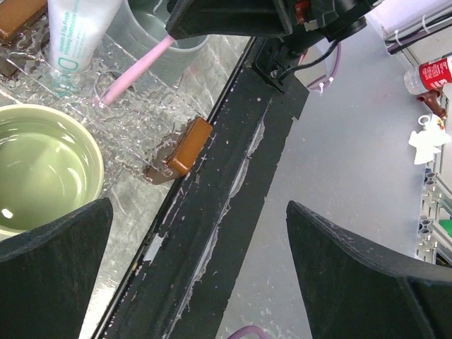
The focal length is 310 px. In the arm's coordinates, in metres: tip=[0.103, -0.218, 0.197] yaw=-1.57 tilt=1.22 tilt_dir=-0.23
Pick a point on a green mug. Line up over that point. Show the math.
Green mug: at (20, 171)
Going straight down, the gripper lands at: (106, 229)
Offset right in the picture ≈ -0.081 m
Offset up in the picture ≈ 0.047 m
Picture right, in the arm's axes = (cos(yaw), sin(yaw)) = (cos(-1.57), sin(-1.57)) = (0.001, -1.000)
Picture up, in the arm's axes = (-sin(yaw), cos(yaw)) = (1.000, 0.001)
Move = offset right * picture right + offset up * picture up = -0.081 * (0.001, -1.000) + 0.047 * (1.000, 0.001) = (0.047, 0.081) m
Goal = tip + move = (0.103, -0.218) + (0.047, 0.081) = (0.150, -0.137) m
Length of the move = sqrt(0.047^2 + 0.081^2) = 0.094 m
Already lined up (within 0.02 m)? 0.094 >= 0.02, so no
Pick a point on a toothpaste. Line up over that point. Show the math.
Toothpaste: at (80, 18)
Going straight down, the gripper lands at: (106, 229)
Offset right in the picture ≈ -0.059 m
Offset up in the picture ≈ 0.131 m
Picture right, in the arm's axes = (cos(yaw), sin(yaw)) = (cos(-1.57), sin(-1.57)) = (0.001, -1.000)
Picture up, in the arm's axes = (-sin(yaw), cos(yaw)) = (1.000, 0.001)
Move = offset right * picture right + offset up * picture up = -0.059 * (0.001, -1.000) + 0.131 * (1.000, 0.001) = (0.131, 0.059) m
Goal = tip + move = (0.103, -0.218) + (0.131, 0.059) = (0.234, -0.159) m
Length of the move = sqrt(0.131^2 + 0.059^2) = 0.144 m
Already lined up (within 0.02 m)? 0.144 >= 0.02, so no
